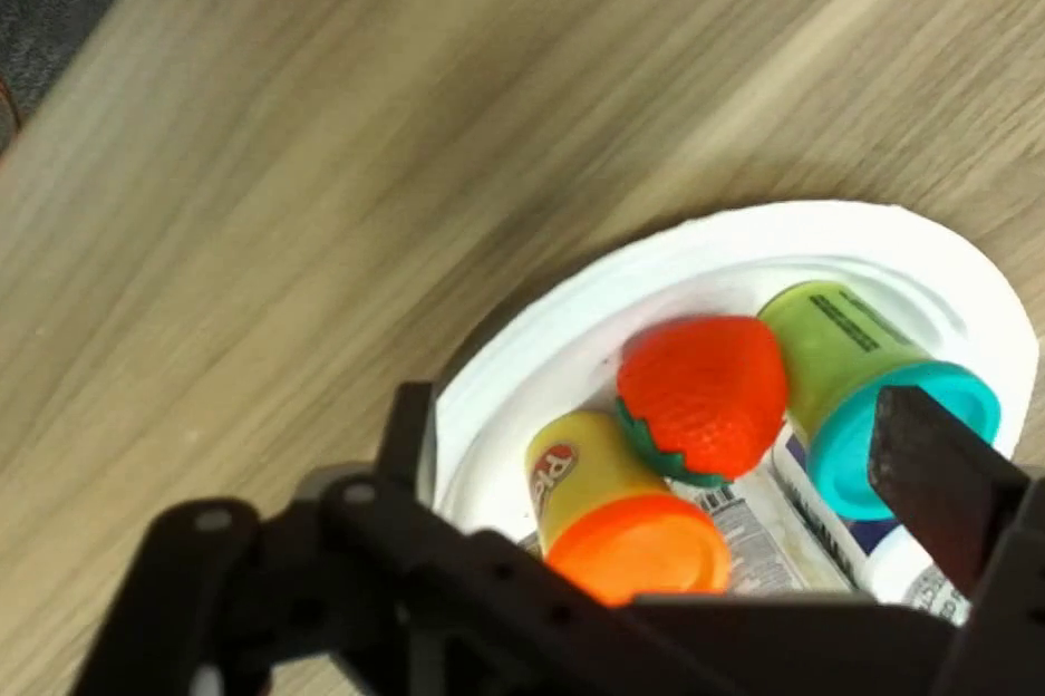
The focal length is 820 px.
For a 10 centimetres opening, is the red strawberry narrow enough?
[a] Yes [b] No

[a] Yes

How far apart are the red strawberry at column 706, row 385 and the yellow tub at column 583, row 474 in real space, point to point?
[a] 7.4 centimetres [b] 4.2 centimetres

[b] 4.2 centimetres

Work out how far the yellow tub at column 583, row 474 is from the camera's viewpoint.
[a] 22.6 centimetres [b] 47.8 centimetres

[a] 22.6 centimetres

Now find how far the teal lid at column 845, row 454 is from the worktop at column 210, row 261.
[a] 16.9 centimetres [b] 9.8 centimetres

[a] 16.9 centimetres

